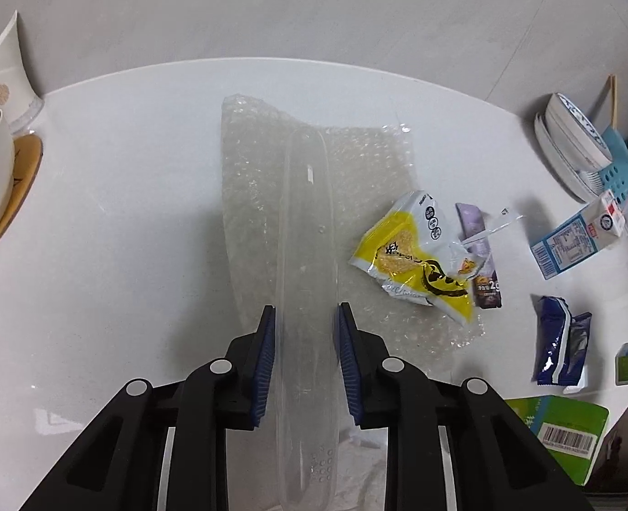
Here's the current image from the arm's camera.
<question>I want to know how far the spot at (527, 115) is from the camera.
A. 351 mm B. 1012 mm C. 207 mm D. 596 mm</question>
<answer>A</answer>
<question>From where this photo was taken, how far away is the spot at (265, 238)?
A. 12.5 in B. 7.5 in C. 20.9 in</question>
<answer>B</answer>
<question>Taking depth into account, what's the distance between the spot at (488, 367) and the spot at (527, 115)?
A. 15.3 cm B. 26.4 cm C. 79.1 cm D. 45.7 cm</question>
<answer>D</answer>
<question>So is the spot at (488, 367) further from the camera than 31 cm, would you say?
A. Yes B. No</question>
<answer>B</answer>
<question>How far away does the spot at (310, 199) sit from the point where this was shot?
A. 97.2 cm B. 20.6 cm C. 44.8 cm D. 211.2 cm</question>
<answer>B</answer>
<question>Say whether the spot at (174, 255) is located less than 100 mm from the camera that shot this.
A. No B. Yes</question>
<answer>A</answer>
